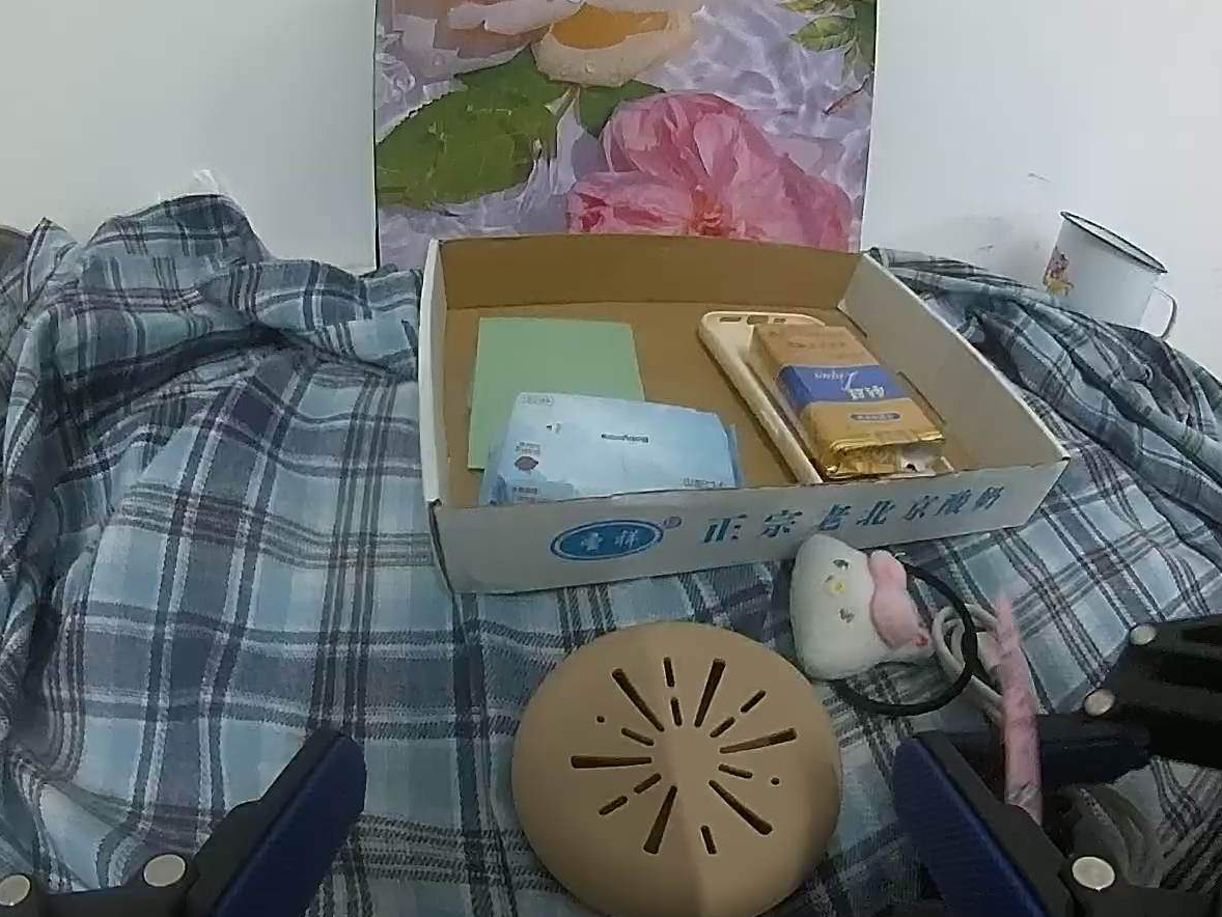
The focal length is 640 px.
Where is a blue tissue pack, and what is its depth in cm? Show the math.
Location: (563, 447)
Opposite edges: (497, 449), (733, 441)
Size in the image = sqrt((733 - 497)**2 + (449 - 441)**2) = 236 px
Real size ~ 7.6 cm
Distance = focal length * real size / size in the image = 640 * 7.6 / 236 = 20.6 cm
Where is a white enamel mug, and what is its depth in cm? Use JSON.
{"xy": [1099, 274], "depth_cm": 36.2}
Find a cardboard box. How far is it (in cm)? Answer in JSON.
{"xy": [656, 283], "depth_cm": 30.7}
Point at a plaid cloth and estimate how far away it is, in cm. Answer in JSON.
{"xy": [183, 568], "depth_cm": 17.0}
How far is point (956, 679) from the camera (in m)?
0.174
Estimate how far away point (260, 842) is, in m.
0.071
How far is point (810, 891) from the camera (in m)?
0.136
